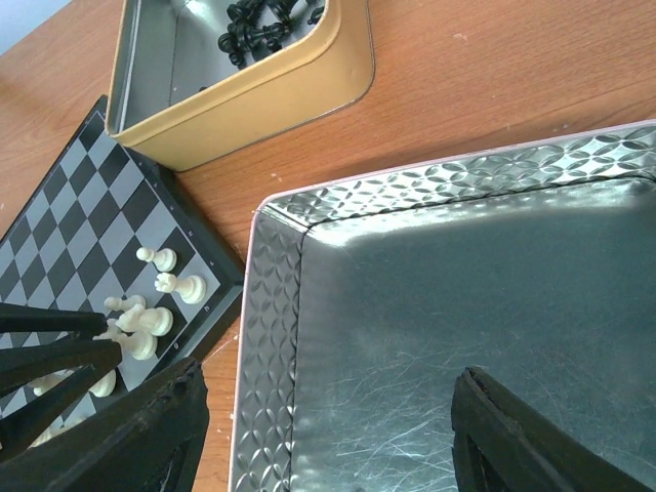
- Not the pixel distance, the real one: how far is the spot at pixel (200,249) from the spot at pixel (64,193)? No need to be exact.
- Around 20 centimeters
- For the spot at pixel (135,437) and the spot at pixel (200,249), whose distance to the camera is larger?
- The spot at pixel (200,249)
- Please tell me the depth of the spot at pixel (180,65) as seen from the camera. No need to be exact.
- Around 35 centimeters
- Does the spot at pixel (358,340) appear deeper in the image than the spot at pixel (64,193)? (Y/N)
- N
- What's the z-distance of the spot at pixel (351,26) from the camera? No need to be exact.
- Around 22 centimeters
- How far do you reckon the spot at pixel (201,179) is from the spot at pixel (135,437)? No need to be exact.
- Around 26 centimeters
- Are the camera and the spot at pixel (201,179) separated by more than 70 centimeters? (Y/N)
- N
